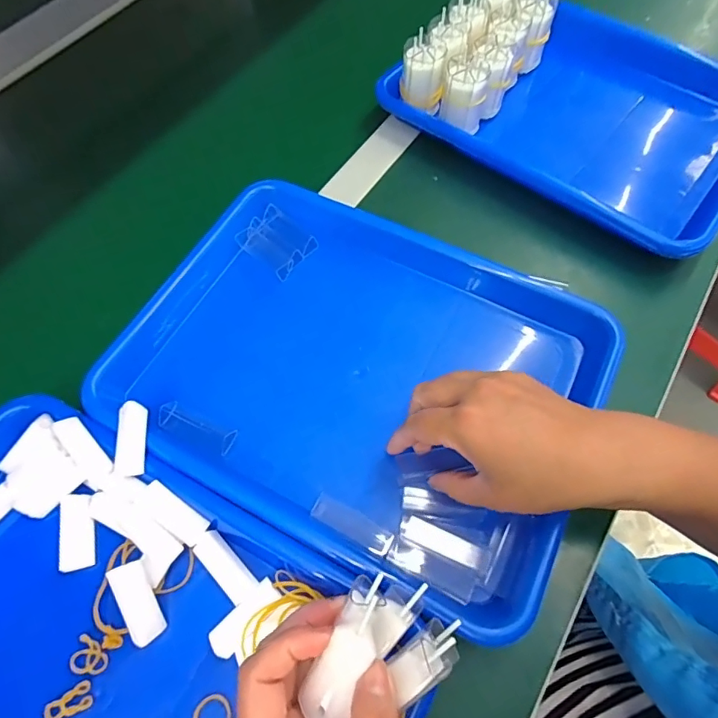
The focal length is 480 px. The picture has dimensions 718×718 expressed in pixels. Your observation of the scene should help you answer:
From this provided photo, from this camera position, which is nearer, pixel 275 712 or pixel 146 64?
pixel 275 712

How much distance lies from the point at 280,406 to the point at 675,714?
28.2cm

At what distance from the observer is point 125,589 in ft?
0.94

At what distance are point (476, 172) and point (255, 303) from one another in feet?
0.81

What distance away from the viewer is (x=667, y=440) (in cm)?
25.8

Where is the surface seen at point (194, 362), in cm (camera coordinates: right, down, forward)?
(-12.9, 0.3, 37.7)

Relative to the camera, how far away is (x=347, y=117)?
0.53 metres

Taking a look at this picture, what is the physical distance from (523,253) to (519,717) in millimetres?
361

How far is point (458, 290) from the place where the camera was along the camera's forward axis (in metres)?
0.39

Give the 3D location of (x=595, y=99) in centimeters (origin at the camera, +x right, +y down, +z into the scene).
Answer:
(25.4, -27.9, 51.7)

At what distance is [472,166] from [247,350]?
0.916 feet

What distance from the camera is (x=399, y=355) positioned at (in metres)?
0.38

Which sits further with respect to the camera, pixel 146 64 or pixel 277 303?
pixel 146 64

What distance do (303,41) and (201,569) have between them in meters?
0.52

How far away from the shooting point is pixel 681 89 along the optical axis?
1.611 ft

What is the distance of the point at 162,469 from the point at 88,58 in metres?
0.99

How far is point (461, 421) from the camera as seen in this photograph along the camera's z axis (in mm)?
260

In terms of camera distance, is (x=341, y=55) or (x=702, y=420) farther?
(x=702, y=420)

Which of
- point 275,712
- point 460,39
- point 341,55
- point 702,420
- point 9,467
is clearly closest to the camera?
point 275,712

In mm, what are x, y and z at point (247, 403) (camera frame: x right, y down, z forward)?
(-84, 34, 361)

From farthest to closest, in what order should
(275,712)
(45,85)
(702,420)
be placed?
(702,420), (45,85), (275,712)

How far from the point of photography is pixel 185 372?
0.37 metres

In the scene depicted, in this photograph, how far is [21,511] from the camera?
0.32 m
